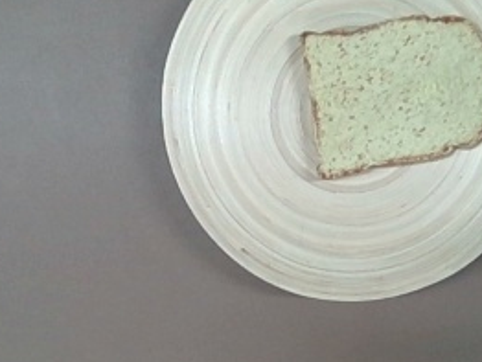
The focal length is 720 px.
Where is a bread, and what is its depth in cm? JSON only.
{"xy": [403, 89], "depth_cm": 55.3}
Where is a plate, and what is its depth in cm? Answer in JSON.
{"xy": [381, 232], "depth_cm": 58.2}
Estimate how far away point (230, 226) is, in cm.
57.8
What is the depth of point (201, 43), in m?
0.56
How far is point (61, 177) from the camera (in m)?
0.61
